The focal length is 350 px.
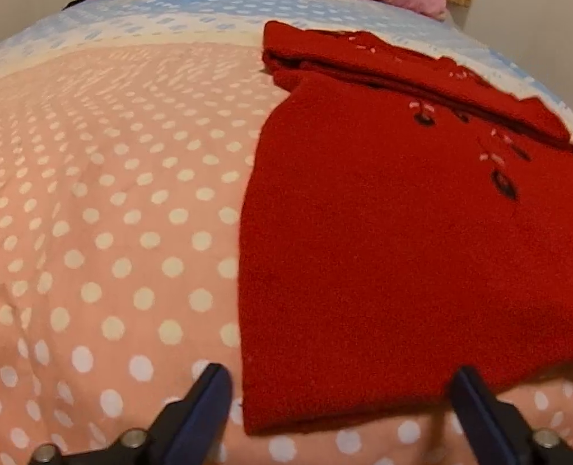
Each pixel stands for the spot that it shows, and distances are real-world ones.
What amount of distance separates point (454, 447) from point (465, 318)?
0.056 meters

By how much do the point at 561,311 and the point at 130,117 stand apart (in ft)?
0.963

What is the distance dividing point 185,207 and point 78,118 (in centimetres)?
15.1

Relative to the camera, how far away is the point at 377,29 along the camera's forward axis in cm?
58.9

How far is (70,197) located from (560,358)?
0.254 metres

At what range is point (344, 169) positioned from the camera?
0.597 feet

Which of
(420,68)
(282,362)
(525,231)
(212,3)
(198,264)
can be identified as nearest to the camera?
(282,362)

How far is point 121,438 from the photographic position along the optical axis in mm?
68

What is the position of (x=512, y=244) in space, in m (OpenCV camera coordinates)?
(0.122, 0.003, 0.158)

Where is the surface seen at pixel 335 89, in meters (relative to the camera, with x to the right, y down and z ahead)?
(0.035, -0.115, 0.256)

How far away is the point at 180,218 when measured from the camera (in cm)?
15.6

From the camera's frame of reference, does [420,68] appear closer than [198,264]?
No

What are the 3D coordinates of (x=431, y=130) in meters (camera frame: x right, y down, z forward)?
(0.106, -0.081, 0.237)

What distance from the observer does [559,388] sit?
11.6cm

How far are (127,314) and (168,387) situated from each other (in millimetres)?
33

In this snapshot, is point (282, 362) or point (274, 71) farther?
point (274, 71)

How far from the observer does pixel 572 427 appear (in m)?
0.111

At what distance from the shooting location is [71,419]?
9.6cm

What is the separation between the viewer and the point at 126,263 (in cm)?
13.6

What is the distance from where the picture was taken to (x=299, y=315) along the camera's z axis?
123 millimetres

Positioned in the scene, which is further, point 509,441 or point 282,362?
point 282,362

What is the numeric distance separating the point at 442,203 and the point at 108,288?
6.66 inches

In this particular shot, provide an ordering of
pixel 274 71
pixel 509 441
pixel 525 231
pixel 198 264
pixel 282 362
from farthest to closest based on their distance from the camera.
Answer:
pixel 274 71
pixel 525 231
pixel 198 264
pixel 282 362
pixel 509 441
